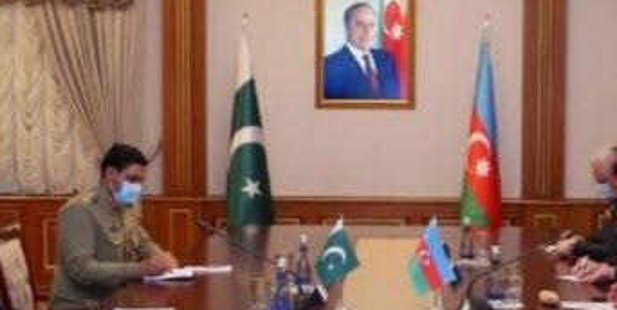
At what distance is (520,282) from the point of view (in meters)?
4.04

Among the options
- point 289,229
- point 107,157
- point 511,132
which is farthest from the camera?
point 511,132

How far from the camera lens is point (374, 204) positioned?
8389 mm

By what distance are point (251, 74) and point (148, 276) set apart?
3.72 metres

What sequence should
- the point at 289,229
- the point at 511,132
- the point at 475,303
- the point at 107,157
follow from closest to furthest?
the point at 475,303 < the point at 107,157 < the point at 289,229 < the point at 511,132

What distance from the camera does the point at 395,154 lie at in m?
8.38

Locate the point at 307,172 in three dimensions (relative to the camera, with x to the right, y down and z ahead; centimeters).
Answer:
(0, 12, 845)

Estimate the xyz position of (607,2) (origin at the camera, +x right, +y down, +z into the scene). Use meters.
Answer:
(1.98, -1.02, 8.22)

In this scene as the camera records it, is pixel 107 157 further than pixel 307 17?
No

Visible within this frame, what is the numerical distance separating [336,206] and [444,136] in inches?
34.0

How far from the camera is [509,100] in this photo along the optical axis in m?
8.30

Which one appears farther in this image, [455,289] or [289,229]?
[289,229]

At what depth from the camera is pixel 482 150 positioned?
7.96 metres

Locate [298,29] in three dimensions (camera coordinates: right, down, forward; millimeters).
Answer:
(-60, -828, 8368)

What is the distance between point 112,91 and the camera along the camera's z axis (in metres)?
8.40

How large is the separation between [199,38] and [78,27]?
0.78 m

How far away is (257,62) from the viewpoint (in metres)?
8.41

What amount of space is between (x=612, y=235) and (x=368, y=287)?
1.93 m

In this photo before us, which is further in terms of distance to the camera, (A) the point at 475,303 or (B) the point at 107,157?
(B) the point at 107,157

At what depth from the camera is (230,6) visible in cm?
840

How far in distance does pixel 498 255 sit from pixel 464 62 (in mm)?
3250

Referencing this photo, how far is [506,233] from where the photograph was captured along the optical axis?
6.49 metres

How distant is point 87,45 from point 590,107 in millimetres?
3335
